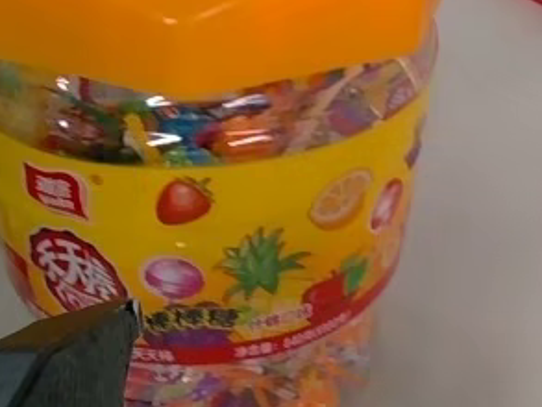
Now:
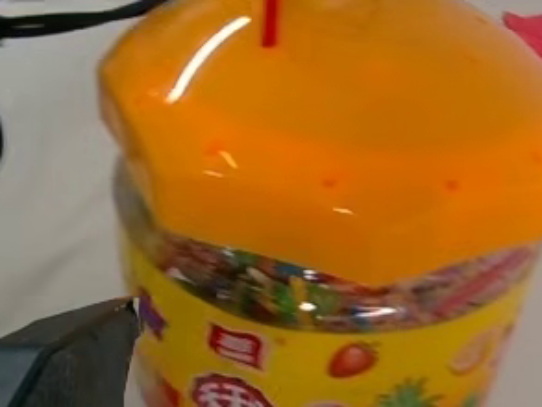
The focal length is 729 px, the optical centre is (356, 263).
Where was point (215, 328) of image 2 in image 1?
[29, 170]
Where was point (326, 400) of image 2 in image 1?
[166, 254]
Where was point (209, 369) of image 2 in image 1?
[39, 223]
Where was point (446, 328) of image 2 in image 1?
[291, 164]
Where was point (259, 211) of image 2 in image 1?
[37, 12]
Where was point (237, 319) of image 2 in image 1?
[49, 156]
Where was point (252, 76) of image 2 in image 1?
out of view
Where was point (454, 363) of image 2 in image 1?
[315, 212]
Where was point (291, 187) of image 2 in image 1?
out of view
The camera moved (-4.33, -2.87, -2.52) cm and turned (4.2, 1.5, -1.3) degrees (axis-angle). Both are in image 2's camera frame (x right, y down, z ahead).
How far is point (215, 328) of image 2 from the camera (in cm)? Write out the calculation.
Match in image 1: (29, 170)
Lens distortion: small
With the camera's turn undone = (29, 170) rotated by (-4.2, -1.5, 1.3) degrees = (10, 215)
Shift in x = 10 - 215 = -205 px
Pixels from centre = 10 - 356 = -346 px
Depth = (focal length * move right - pixels from centre * move ahead) / shift = (729 * (-4.33) - (-346) * (-2.52)) / (-205) = (-3156.57 - 871.92) / (-205) = -4028.49 / (-205) = 19.7 cm
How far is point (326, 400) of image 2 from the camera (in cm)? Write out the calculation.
Match in image 1: (166, 254)
Lens distortion: small
With the camera's turn undone = (166, 254) rotated by (-4.2, -1.5, 1.3) degrees = (145, 303)
Shift in x = 145 - 326 = -181 px
Pixels from centre = 145 - 356 = -211 px
Depth = (focal length * move right - pixels from centre * move ahead) / shift = (729 * (-4.33) - (-211) * (-2.52)) / (-181) = (-3156.57 - 531.72) / (-181) = -3688.29 / (-181) = 20.4 cm
